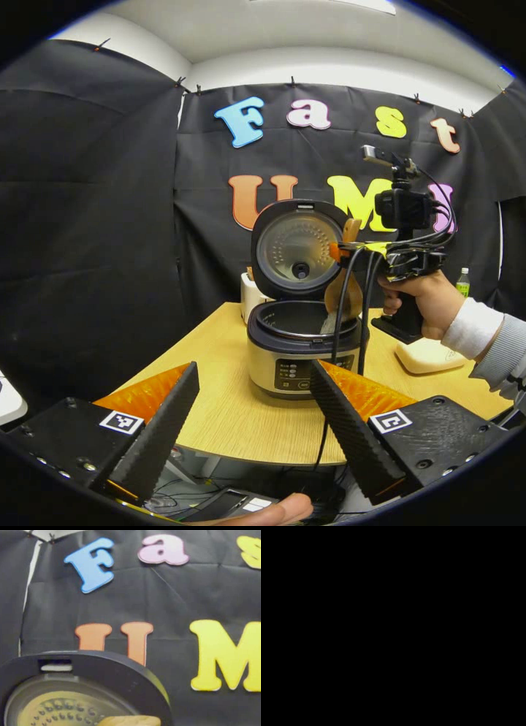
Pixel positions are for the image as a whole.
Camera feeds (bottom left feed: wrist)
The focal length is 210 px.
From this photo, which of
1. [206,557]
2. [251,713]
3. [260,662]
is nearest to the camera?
[251,713]

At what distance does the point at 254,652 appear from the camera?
69.8cm

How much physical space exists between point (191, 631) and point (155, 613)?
0.16 meters

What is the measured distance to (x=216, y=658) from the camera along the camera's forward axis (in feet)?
2.37

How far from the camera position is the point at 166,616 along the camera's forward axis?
812 millimetres

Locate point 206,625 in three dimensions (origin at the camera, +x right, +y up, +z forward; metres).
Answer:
(0.294, 0.026, 0.773)

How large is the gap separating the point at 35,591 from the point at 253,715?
113.4 centimetres

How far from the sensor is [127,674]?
0.457 feet

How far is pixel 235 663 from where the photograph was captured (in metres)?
0.70

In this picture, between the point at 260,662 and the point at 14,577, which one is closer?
the point at 260,662

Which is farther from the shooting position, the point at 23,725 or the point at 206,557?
the point at 206,557

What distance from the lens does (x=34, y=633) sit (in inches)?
33.93

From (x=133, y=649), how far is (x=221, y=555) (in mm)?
659

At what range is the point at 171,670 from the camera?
728 mm

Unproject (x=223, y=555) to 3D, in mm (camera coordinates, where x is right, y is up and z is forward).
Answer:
(439, 412, 846)

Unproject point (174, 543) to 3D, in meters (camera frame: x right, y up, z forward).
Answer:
(0.226, 0.475, 0.912)

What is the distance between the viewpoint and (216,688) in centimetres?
67.7

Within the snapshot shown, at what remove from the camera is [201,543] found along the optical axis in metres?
0.89

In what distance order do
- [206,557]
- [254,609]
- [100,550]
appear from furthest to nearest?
[100,550], [206,557], [254,609]

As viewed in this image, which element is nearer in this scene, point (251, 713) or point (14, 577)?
point (251, 713)

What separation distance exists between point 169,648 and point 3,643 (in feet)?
2.22

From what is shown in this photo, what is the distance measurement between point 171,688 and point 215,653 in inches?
8.91

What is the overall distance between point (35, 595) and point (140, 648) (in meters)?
0.60
